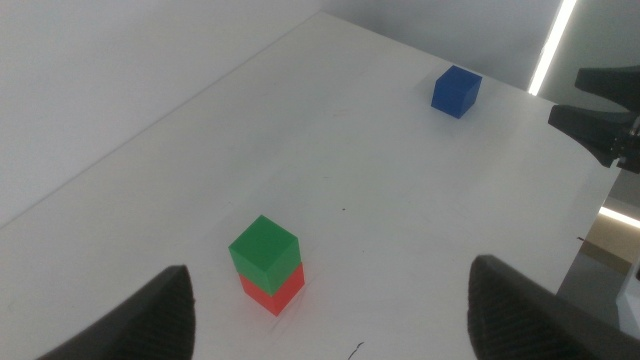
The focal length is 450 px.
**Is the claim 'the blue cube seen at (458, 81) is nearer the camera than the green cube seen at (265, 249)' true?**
no

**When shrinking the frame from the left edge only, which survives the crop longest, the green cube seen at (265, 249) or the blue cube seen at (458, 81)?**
the blue cube

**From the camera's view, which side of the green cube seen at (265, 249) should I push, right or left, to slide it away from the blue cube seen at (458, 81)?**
right

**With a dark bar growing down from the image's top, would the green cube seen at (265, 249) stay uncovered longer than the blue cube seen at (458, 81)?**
yes

